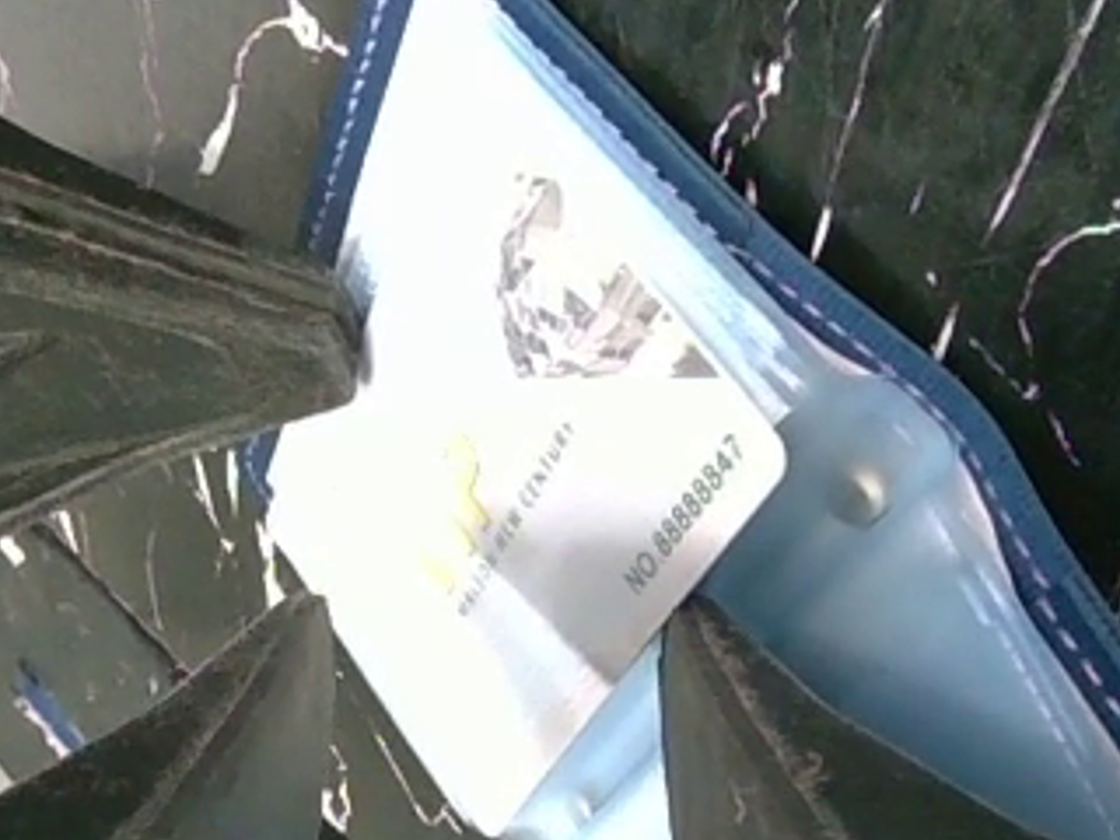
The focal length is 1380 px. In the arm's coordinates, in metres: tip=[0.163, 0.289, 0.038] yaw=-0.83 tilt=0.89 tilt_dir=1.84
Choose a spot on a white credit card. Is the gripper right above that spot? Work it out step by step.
White credit card: at (540, 467)
Where the gripper would land: (557, 595)
Gap right in the picture ≈ -0.004 m
Gap up in the picture ≈ 0.015 m
Picture right, in the arm's axes = (cos(yaw), sin(yaw)) = (cos(-0.83), sin(-0.83)) = (0.675, -0.738)
Picture up, in the arm's axes = (-sin(yaw), cos(yaw)) = (0.738, 0.675)
Move = gap right × picture right + gap up × picture up = -0.004 × (0.675, -0.738) + 0.015 × (0.738, 0.675) = (0.008, 0.013) m
Target = tip + move = (0.163, 0.289) + (0.008, 0.013) = (0.171, 0.302) m
Length of the move = √(0.008² + 0.013²) = 0.015 m
Lined up (within 0.02 m)? 0.015 < 0.02, so yes
